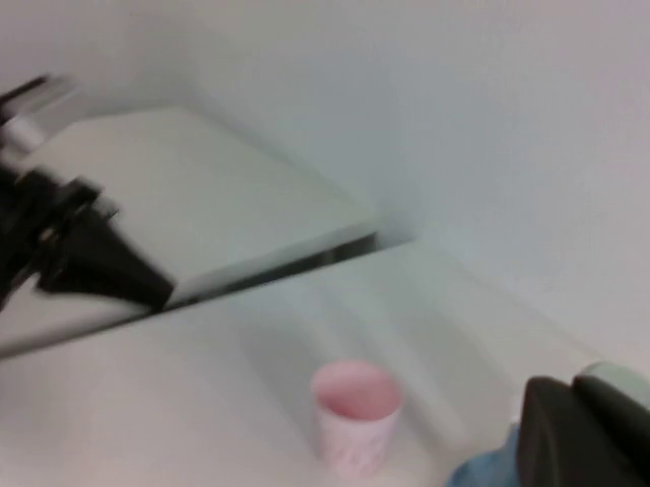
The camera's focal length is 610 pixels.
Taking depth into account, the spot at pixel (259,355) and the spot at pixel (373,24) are 18.2in apart.
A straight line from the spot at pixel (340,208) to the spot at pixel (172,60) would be 21.7in long.
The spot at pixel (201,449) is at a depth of 22.0in.
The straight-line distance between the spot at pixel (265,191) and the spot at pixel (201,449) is 22.6in.
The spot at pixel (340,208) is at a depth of 39.8in.
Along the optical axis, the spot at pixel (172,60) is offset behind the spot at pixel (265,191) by 9.2in.
